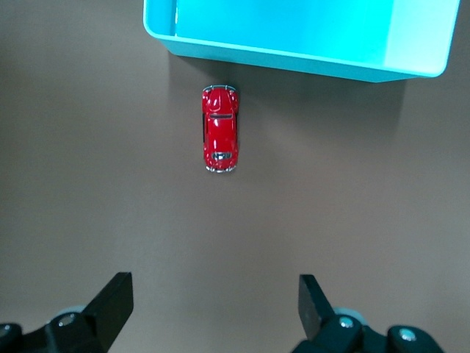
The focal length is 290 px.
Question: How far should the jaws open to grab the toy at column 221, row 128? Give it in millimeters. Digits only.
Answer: 45

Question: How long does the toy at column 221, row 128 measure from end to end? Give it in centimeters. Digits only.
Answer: 11.3

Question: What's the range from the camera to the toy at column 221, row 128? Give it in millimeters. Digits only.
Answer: 363

